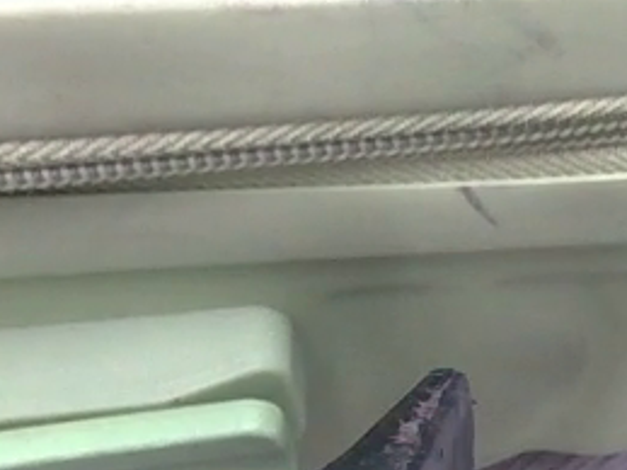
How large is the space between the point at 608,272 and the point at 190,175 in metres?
0.058

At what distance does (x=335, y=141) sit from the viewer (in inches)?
4.47

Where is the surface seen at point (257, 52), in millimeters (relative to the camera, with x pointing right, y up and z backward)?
(-5, 17, -104)

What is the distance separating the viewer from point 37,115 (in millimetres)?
110

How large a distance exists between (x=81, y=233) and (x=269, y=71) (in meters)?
0.036

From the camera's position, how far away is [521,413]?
18.2 centimetres

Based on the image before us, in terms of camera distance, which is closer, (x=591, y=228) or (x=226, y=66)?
(x=226, y=66)

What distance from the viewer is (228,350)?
143 mm

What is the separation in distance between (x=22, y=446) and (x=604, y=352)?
0.277 ft

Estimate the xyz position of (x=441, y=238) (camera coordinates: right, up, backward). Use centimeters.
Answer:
(1.6, 0.0, -13.0)

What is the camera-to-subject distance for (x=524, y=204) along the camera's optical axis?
12.4 centimetres

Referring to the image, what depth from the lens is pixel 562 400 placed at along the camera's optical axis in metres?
0.178

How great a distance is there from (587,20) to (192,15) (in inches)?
1.45

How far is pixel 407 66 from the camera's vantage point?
105mm

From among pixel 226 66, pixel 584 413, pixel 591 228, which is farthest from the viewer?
pixel 584 413

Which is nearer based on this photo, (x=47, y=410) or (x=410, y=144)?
(x=410, y=144)

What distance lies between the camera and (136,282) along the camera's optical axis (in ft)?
0.463

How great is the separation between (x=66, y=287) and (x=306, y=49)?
0.176 ft

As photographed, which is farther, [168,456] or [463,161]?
[168,456]

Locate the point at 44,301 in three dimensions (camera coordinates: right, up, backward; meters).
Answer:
(-0.033, -0.009, -0.144)

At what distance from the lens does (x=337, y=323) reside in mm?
152

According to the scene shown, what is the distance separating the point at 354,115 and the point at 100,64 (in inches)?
0.95

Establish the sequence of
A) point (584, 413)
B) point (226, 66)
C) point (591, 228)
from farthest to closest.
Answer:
point (584, 413), point (591, 228), point (226, 66)
